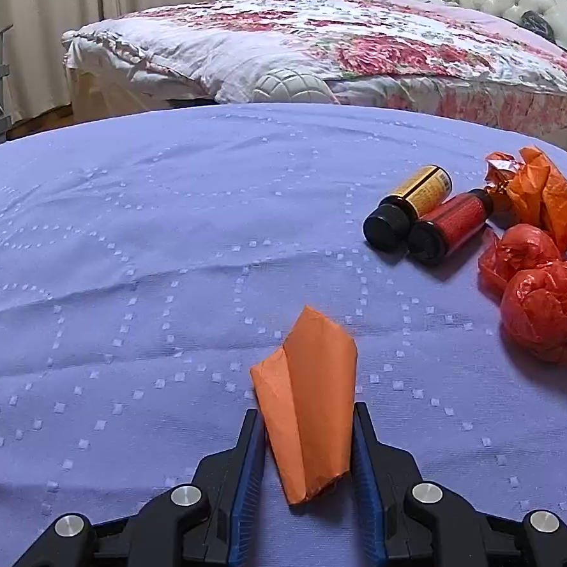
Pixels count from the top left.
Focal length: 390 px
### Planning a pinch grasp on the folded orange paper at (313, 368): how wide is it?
2.9 centimetres

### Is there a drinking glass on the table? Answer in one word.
No

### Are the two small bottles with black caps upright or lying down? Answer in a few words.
Lying on their sides

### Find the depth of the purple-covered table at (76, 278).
16.6 centimetres

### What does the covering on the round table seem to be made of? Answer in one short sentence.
It seems to be made of fabric.

